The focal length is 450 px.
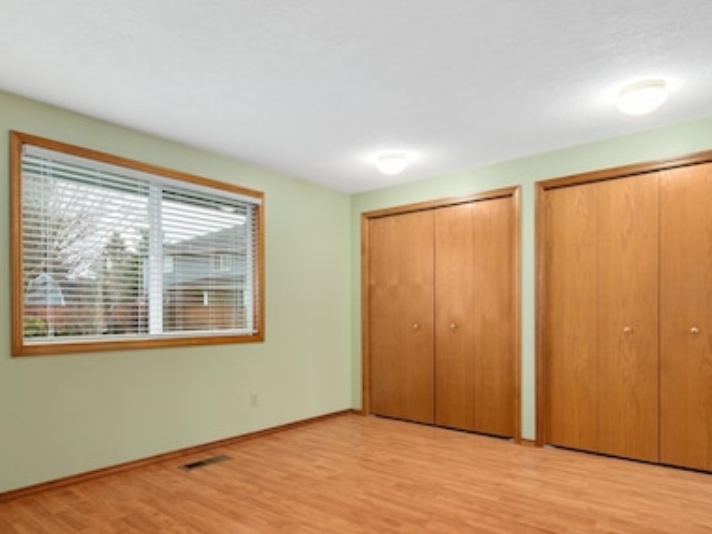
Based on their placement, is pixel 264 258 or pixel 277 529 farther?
pixel 264 258

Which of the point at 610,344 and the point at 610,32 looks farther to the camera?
the point at 610,344

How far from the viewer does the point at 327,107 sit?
318 cm

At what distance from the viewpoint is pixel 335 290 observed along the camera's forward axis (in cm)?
515

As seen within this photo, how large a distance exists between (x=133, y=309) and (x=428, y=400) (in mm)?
2986

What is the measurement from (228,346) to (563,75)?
3161 millimetres

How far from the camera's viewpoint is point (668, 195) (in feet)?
11.9

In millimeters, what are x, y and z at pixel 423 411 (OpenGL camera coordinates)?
(688, -1543, -4677)

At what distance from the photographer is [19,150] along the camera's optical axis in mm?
2823

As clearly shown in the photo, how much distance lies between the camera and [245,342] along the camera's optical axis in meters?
4.09

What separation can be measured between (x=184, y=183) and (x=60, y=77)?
122 centimetres

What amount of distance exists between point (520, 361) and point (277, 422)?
2.36 m

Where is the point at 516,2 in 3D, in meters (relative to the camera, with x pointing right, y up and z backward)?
(0.70, 1.15, -2.20)

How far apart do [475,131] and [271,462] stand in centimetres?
302

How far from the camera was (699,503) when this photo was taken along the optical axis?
274cm

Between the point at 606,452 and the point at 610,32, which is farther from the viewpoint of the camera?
the point at 606,452

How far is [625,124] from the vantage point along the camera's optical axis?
3.63 m

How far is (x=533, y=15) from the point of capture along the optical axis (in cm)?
231

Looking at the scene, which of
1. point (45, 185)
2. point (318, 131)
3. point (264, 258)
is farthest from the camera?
point (264, 258)

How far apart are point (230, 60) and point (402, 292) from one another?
303 cm

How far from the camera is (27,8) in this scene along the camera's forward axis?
2.08m

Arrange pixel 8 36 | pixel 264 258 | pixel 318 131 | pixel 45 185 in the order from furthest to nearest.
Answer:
pixel 264 258
pixel 318 131
pixel 45 185
pixel 8 36

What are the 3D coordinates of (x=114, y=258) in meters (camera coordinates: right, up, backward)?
(-1.79, 0.05, -3.24)
